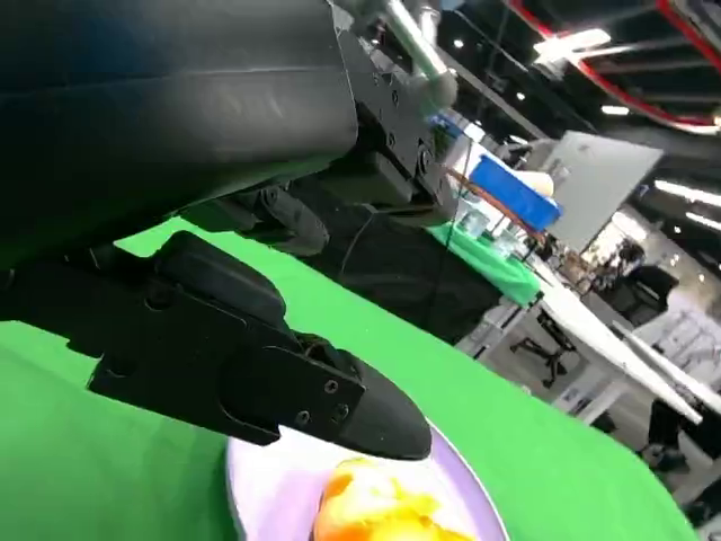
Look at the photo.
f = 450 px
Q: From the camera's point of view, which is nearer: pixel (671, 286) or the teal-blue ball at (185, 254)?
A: I can't see the teal-blue ball here.
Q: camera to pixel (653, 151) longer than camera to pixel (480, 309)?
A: Yes.
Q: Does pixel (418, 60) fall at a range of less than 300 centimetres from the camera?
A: Yes.
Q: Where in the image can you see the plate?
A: (466, 484)
